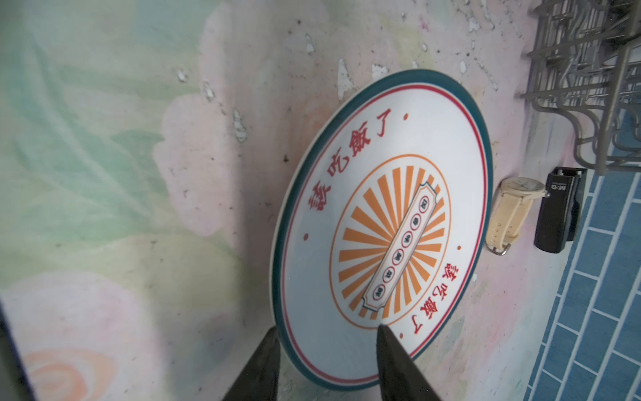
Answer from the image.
Report the horizontal and vertical correction that brings the gripper in line with the top round plate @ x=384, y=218.
1. right by 0.036 m; down by 0.022 m 2. right by 0.036 m; up by 0.022 m 3. left by 0.036 m; down by 0.022 m 4. left by 0.036 m; up by 0.022 m
Answer:
2
side-to-side offset of the cream watch from fingertips
1. right by 0.186 m 2. left by 0.186 m
Answer:
1
how far is the cream watch in front of gripper along the direction its pointing
1. 0.077 m 2. 0.137 m
Answer:
2
In the direction the gripper is pointing, how far off is the top round plate?
1. 0.057 m 2. 0.124 m 3. 0.596 m 4. 0.272 m
Answer:
1
